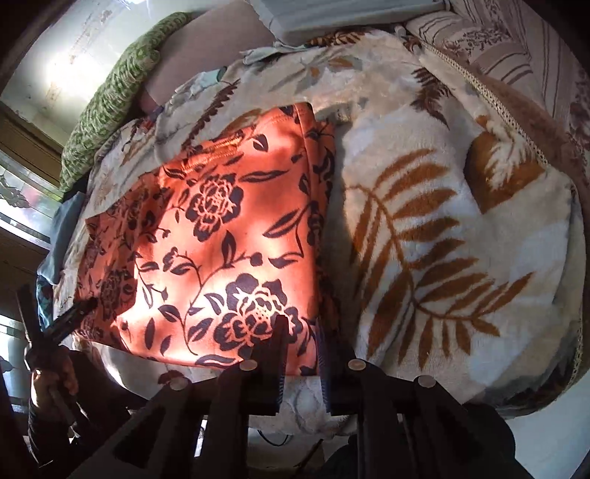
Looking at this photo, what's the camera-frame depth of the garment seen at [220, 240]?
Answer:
That's 18.8 centimeters.
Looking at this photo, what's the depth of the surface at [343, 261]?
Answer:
That's 15.3 centimeters.
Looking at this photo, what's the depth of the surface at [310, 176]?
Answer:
That's 17.5 centimeters.
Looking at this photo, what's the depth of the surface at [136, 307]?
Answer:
That's 20.3 centimeters.
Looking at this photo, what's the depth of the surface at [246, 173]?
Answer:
That's 20.6 centimeters.
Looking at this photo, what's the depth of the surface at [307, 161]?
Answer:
That's 18.1 centimeters.
